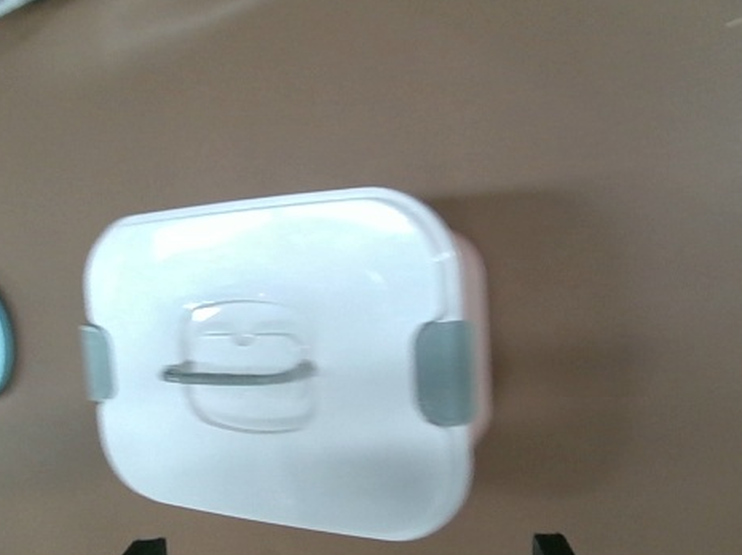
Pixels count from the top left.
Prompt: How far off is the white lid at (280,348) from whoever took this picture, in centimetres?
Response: The camera is 44.0 cm from the white lid at (280,348).

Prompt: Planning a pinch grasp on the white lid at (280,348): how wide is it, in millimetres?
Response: About 240 mm, judging by the image.

